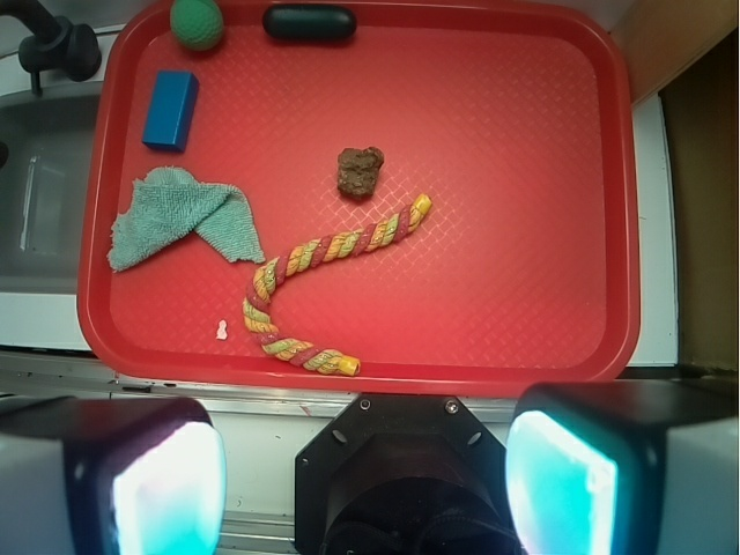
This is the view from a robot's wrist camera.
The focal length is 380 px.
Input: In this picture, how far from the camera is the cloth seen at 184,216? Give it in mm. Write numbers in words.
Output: two hundred seventy-seven millimetres
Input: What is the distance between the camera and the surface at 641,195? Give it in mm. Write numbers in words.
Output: two hundred ninety millimetres
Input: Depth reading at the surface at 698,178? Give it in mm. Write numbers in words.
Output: two hundred sixty-five millimetres
